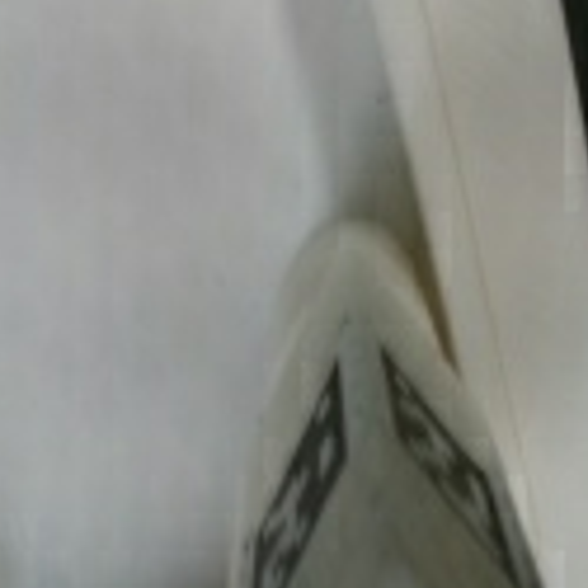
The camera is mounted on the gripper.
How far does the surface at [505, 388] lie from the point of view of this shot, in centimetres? 13.2 centimetres
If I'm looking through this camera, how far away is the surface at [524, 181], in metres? 0.126 metres
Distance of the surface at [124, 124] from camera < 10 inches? yes
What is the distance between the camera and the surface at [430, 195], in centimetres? 12.7 centimetres
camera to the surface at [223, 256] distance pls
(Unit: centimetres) 15.7 centimetres
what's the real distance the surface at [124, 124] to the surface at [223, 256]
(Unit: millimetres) 24 millimetres
